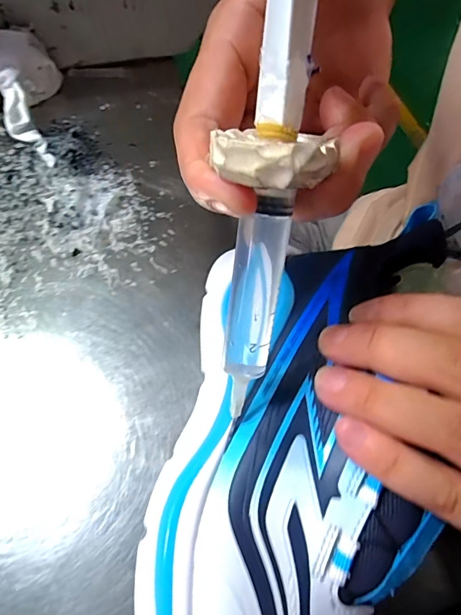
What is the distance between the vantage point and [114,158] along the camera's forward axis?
1.140 feet

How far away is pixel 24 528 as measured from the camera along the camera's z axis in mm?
214

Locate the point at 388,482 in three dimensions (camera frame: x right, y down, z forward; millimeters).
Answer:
(53, 60, 141)

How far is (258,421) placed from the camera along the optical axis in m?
0.164

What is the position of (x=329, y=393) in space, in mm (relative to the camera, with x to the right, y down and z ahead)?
(37, 33, 158)

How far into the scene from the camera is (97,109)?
37.4 cm

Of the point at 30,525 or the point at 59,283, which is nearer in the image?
the point at 30,525

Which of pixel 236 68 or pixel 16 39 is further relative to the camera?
pixel 16 39

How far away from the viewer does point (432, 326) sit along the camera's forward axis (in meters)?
0.153

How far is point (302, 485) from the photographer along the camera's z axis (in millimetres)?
152

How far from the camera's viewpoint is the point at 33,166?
331mm

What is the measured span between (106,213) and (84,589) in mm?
240

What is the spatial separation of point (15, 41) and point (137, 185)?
5.73 inches

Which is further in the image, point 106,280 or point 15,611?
point 106,280

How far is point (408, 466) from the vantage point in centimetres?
13.8

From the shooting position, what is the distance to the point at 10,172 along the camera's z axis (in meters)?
0.333

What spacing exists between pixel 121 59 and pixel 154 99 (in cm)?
5.8

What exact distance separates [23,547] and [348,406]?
184 millimetres

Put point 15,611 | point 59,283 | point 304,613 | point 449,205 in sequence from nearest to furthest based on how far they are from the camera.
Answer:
point 304,613 → point 15,611 → point 449,205 → point 59,283

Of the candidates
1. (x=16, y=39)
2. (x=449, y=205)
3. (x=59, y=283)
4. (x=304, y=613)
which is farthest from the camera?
(x=16, y=39)

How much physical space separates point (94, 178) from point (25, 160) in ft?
0.177

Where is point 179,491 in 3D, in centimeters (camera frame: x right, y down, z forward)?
(-1.9, 6.9, 15.3)

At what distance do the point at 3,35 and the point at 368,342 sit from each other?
35.7 cm
